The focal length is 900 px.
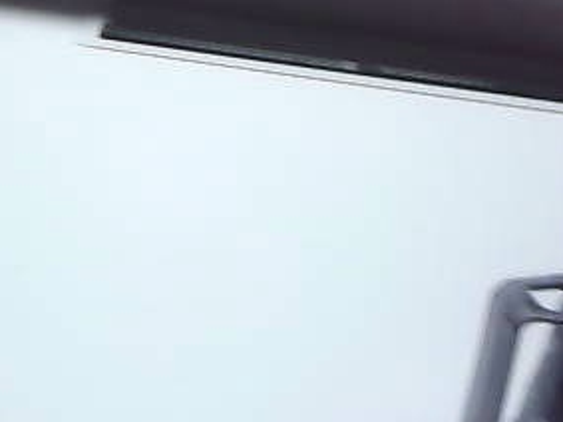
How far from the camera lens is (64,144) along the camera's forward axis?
49.5 cm

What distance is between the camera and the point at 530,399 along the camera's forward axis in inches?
13.17

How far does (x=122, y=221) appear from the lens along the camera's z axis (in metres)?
0.439

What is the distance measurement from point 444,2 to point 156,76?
0.254m

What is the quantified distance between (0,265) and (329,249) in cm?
15.9

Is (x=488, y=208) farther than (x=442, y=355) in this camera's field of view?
Yes

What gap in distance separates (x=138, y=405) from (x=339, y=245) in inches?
6.16

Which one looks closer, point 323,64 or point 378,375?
point 378,375

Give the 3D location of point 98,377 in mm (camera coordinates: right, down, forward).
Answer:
(-70, 64, 344)

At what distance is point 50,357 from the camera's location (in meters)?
0.348

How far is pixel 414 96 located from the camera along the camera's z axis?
0.641 metres

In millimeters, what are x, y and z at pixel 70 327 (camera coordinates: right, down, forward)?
(-86, 48, 364)

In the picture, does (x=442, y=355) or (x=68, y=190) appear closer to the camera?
(x=442, y=355)

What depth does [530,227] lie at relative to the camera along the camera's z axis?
506 mm

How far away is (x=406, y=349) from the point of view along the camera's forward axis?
1.299 feet

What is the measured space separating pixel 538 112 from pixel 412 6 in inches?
5.41

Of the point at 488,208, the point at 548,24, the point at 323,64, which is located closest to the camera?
the point at 488,208

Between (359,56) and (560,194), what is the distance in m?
0.199

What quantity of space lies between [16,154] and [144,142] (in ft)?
0.246

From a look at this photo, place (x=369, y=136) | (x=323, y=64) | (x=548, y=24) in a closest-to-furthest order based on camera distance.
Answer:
1. (x=369, y=136)
2. (x=323, y=64)
3. (x=548, y=24)

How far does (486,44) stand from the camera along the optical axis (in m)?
0.740

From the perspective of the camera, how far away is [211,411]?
0.341m

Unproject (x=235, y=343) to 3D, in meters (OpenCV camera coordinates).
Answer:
(-0.019, 0.055, 0.377)
